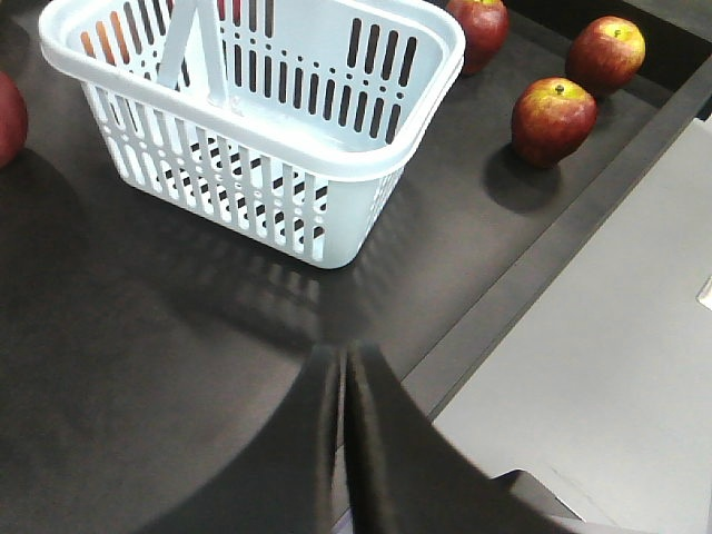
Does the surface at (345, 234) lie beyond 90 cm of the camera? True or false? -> false
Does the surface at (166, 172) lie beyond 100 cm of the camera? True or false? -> false
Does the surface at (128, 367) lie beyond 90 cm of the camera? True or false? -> false
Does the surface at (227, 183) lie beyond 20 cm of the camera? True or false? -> true
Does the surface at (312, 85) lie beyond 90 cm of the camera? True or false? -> false
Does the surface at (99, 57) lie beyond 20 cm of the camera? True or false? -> true
